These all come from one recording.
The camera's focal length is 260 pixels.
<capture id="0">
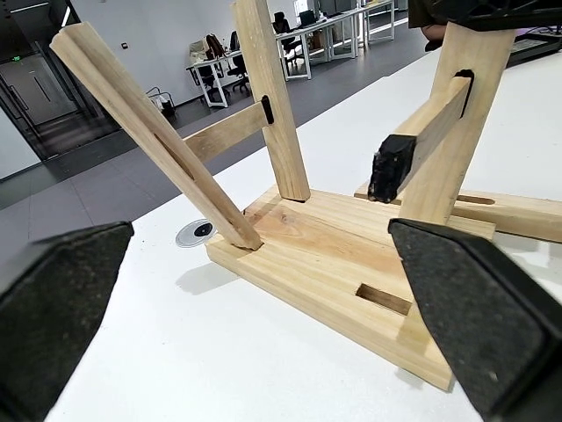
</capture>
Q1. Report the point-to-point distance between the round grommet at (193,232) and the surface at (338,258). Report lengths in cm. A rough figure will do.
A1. 24 cm.

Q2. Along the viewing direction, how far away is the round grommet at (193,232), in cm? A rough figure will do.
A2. 39 cm.

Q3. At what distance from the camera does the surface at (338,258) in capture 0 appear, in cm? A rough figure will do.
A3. 24 cm.

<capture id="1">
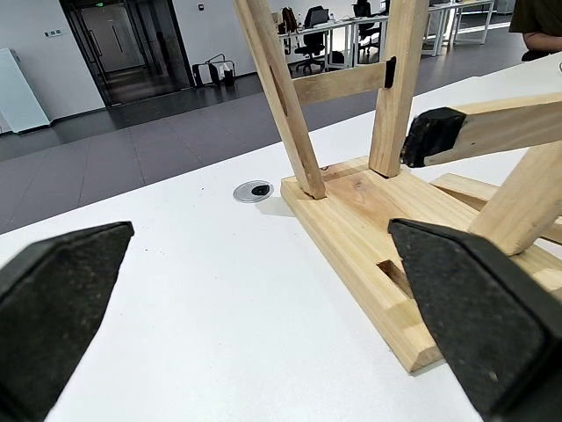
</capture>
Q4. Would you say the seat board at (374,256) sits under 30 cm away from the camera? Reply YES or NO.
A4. YES.

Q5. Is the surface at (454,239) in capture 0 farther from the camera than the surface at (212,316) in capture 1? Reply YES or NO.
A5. NO.

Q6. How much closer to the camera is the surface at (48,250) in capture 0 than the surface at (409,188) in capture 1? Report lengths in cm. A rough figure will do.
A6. 26 cm.

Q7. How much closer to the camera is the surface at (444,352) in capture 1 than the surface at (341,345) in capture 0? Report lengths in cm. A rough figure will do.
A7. 13 cm.

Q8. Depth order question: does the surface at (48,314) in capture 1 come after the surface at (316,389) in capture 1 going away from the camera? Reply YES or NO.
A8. NO.

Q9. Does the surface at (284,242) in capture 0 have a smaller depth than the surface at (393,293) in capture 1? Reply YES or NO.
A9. NO.

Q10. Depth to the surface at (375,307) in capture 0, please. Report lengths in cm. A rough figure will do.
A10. 19 cm.

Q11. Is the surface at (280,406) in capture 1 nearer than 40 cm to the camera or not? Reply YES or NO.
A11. YES.

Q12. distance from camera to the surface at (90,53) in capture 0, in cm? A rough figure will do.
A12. 17 cm.

